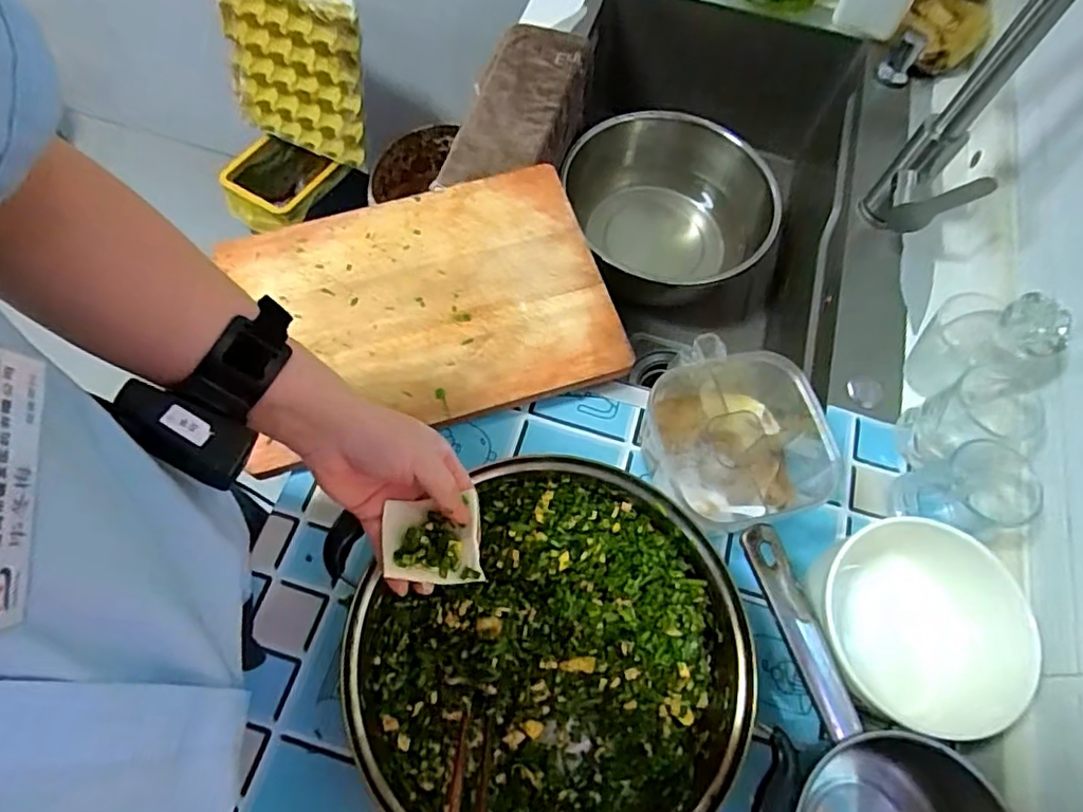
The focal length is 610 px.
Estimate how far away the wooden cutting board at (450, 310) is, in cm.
58.2
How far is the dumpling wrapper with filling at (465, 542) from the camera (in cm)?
40.3
